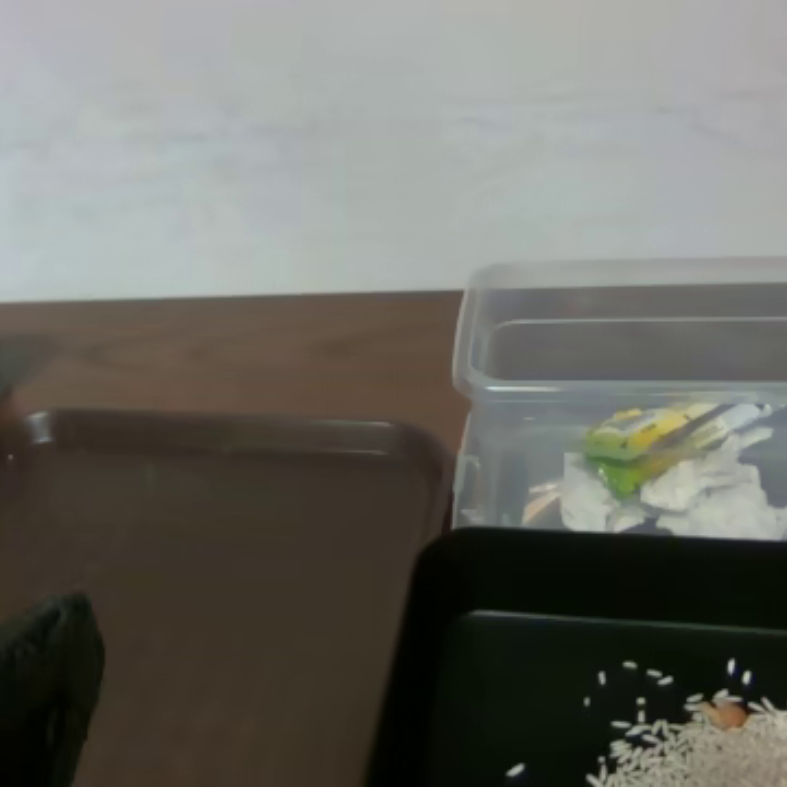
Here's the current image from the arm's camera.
Prompt: Along the approach direction, how far is the black tray at (541,608) past the fingertips?
1: 32.6 centimeters
2: 16.8 centimeters
3: 63.4 centimeters
Response: 2

Prompt: Is the black tray at (541,608) on the left or right of the gripper as seen in the photo?
1: left
2: right
Response: 2

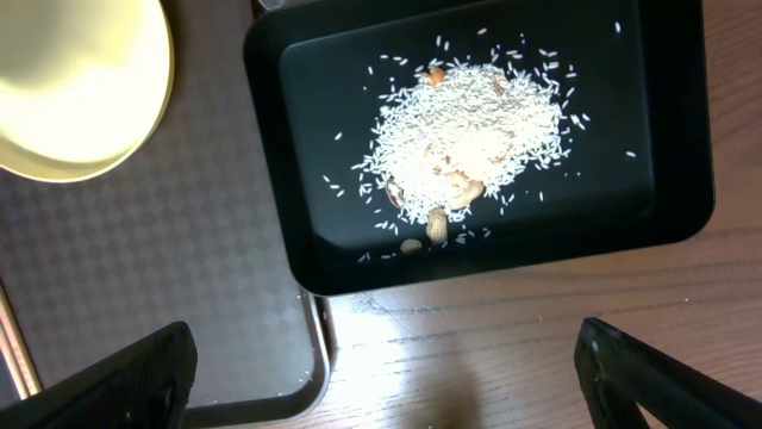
Prompt: Along the approach direction, how far is the black tray at (636,201) past the fingertips?
1: 18.3 centimeters
2: 8.8 centimeters
3: 12.7 centimeters
Response: 1

Prompt: Is the black tray at (636,201) on the left or right of the gripper as seen in the photo?
1: right
2: left
Response: 1

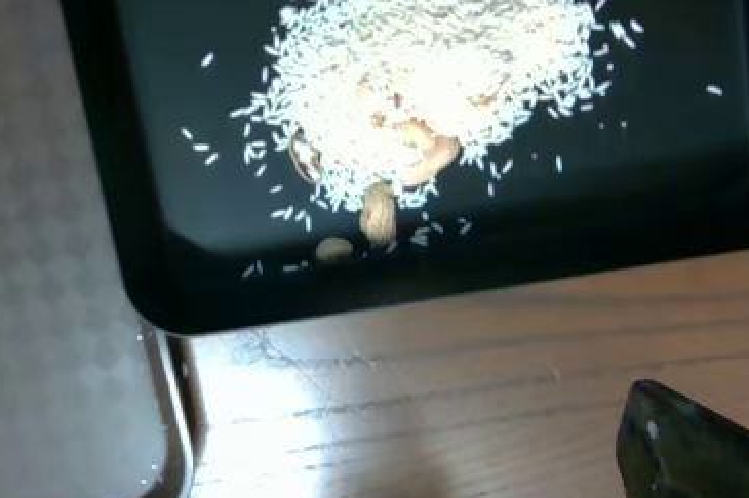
Prompt: Along the approach direction, how far is the black tray at (704,173) past the fingertips?
1: 18.3 centimeters
2: 30.9 centimeters
3: 10.9 centimeters
Response: 1

Prompt: Is the black tray at (704,173) on the left or right of the gripper as seen in the photo?
1: right
2: left
Response: 1

